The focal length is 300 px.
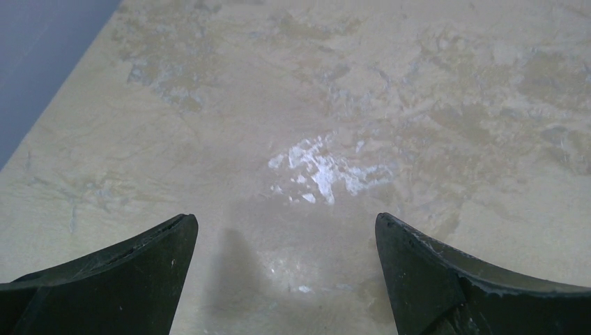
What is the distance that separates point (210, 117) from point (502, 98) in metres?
0.20

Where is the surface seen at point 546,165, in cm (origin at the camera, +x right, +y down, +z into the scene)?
(14.6, -0.3, 17.6)

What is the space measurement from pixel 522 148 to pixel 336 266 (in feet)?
0.44

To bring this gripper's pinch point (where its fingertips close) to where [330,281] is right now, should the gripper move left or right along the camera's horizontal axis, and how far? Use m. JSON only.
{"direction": "right", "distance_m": 0.025}

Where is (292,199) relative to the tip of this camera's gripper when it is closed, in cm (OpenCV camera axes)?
(0.3, -0.6, 3.7)

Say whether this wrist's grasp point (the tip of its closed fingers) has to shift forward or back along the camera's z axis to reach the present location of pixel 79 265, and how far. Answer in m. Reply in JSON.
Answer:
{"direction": "back", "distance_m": 0.066}

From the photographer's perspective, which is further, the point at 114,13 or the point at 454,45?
the point at 114,13

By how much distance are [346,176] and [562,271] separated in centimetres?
12.5

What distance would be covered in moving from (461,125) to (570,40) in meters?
0.10

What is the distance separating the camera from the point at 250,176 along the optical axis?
0.19 metres

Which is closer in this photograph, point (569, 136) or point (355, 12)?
point (569, 136)

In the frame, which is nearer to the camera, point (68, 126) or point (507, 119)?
point (507, 119)

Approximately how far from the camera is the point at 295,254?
0.17 m

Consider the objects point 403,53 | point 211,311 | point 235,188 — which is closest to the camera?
point 211,311

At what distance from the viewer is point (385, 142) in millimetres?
191

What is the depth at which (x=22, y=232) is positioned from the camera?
0.20 metres

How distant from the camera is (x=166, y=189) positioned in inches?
7.76

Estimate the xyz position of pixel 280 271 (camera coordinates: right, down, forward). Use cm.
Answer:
(-1.1, 5.8, 17.2)

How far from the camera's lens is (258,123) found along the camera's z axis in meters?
0.21

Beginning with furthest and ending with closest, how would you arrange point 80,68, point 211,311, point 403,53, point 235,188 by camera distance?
1. point 80,68
2. point 403,53
3. point 235,188
4. point 211,311

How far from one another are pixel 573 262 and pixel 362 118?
0.456 ft

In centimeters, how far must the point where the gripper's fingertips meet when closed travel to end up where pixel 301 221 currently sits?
3.4

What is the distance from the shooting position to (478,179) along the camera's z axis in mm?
178

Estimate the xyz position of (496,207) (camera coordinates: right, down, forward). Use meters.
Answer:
(0.113, 0.021, 0.171)

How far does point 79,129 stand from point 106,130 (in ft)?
0.07

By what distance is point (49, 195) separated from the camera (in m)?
0.20

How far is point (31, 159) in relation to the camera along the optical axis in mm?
217
